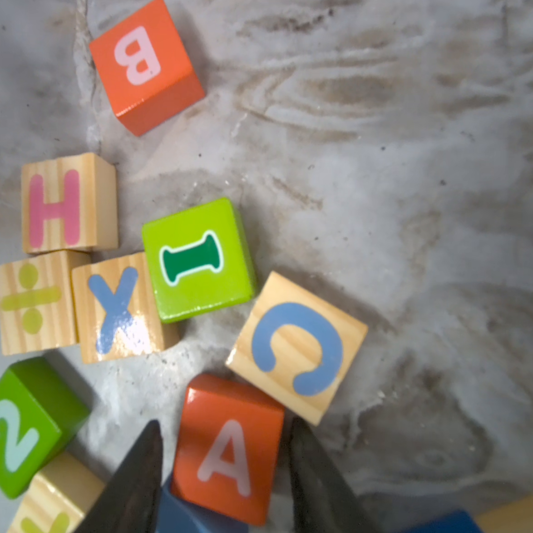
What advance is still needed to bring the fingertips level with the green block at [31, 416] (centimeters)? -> 0.5 cm.
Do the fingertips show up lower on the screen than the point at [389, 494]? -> No.
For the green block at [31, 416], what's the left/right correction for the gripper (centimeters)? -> 6.5 cm to the left.
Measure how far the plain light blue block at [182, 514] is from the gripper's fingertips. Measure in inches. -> 0.9 in.
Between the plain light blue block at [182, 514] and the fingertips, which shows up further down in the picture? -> The plain light blue block at [182, 514].
